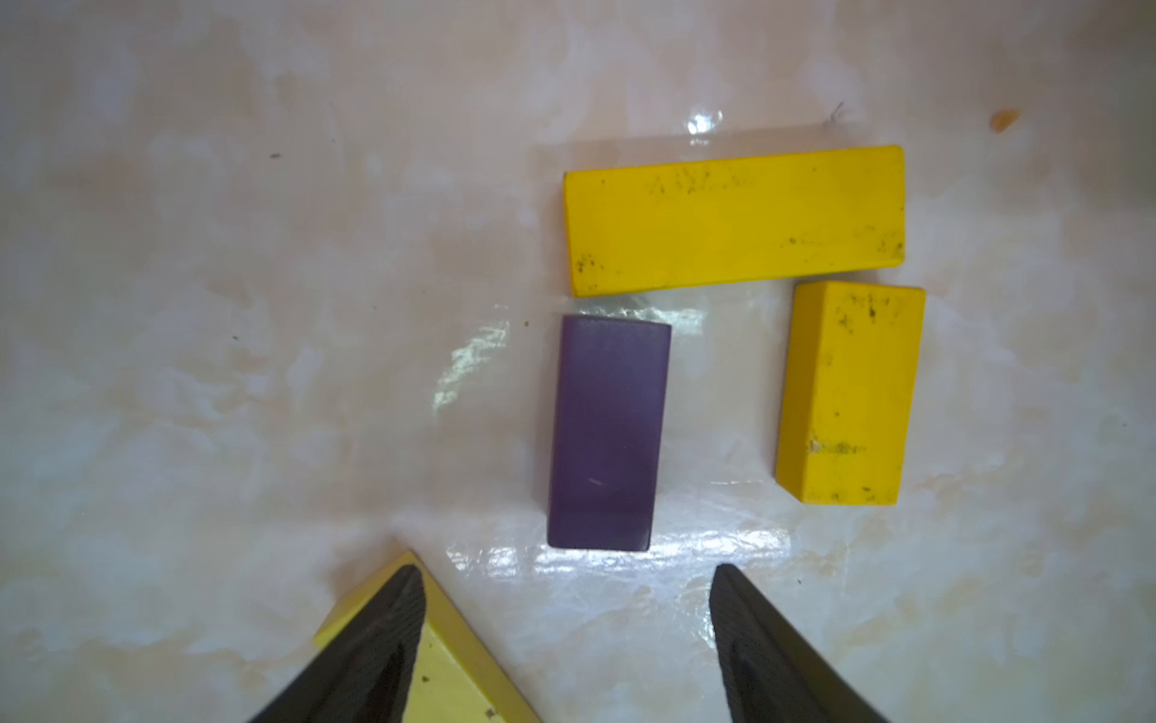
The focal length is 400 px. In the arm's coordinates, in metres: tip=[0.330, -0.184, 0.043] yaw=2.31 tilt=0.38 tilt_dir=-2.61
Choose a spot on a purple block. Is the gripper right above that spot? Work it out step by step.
Purple block: at (603, 432)
Going straight down, the gripper lands at: (567, 545)
Error right in the picture: about 0.009 m
Error up in the picture: about 0.029 m
Picture right, in the arm's axes = (cos(yaw), sin(yaw)) = (cos(2.31), sin(2.31)) = (-0.674, 0.739)
Picture up, in the arm's axes = (-sin(yaw), cos(yaw)) = (-0.739, -0.674)
Move = error right * picture right + error up * picture up = 0.009 * (-0.674, 0.739) + 0.029 * (-0.739, -0.674) = (-0.027, -0.013) m
Goal = tip + move = (0.330, -0.184) + (-0.027, -0.013) = (0.303, -0.197) m
Length of the move = sqrt((-0.027)^2 + (-0.013)^2) = 0.030 m
Lined up (within 0.02 m)? 0.030 >= 0.02, so no
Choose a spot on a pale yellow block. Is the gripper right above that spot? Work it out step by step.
Pale yellow block: at (450, 676)
Going straight down, the gripper lands at: (567, 545)
Error right in the picture: about -0.034 m
Error up in the picture: about -0.036 m
Picture right, in the arm's axes = (cos(yaw), sin(yaw)) = (cos(2.31), sin(2.31)) = (-0.674, 0.739)
Picture up, in the arm's axes = (-sin(yaw), cos(yaw)) = (-0.739, -0.674)
Move = error right * picture right + error up * picture up = -0.034 * (-0.674, 0.739) + (-0.036) * (-0.739, -0.674) = (0.050, -0.001) m
Goal = tip + move = (0.330, -0.184) + (0.050, -0.001) = (0.380, -0.185) m
Length of the move = sqrt(0.050^2 + (-0.001)^2) = 0.050 m
Lined up (within 0.02 m)? 0.050 >= 0.02, so no
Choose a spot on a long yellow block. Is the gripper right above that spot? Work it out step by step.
Long yellow block: at (736, 218)
Going straight down, the gripper lands at: (567, 545)
Error right in the picture: about 0.044 m
Error up in the picture: about 0.082 m
Picture right, in the arm's axes = (cos(yaw), sin(yaw)) = (cos(2.31), sin(2.31)) = (-0.674, 0.739)
Picture up, in the arm's axes = (-sin(yaw), cos(yaw)) = (-0.739, -0.674)
Move = error right * picture right + error up * picture up = 0.044 * (-0.674, 0.739) + 0.082 * (-0.739, -0.674) = (-0.090, -0.023) m
Goal = tip + move = (0.330, -0.184) + (-0.090, -0.023) = (0.240, -0.207) m
Length of the move = sqrt((-0.090)^2 + (-0.023)^2) = 0.093 m
Lined up (within 0.02 m)? 0.093 >= 0.02, so no
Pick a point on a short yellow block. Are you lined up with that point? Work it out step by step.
Short yellow block: at (850, 390)
Going straight down, the gripper lands at: (567, 545)
Error right in the picture: about 0.079 m
Error up in the picture: about 0.039 m
Picture right, in the arm's axes = (cos(yaw), sin(yaw)) = (cos(2.31), sin(2.31)) = (-0.674, 0.739)
Picture up, in the arm's axes = (-sin(yaw), cos(yaw)) = (-0.739, -0.674)
Move = error right * picture right + error up * picture up = 0.079 * (-0.674, 0.739) + 0.039 * (-0.739, -0.674) = (-0.082, 0.032) m
Goal = tip + move = (0.330, -0.184) + (-0.082, 0.032) = (0.248, -0.152) m
Length of the move = sqrt((-0.082)^2 + 0.032^2) = 0.088 m
Lined up (within 0.02 m)? 0.088 >= 0.02, so no
